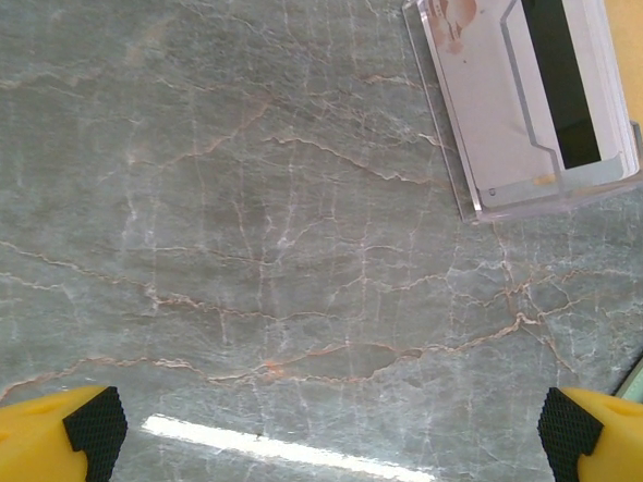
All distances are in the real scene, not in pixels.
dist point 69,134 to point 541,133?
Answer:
184 millimetres
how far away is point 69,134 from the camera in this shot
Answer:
167 millimetres
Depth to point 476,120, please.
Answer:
182 millimetres
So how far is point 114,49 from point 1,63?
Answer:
40 millimetres
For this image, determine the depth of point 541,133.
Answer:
166 millimetres
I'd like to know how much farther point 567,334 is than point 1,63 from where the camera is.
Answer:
56 millimetres
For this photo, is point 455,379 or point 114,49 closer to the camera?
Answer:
point 114,49
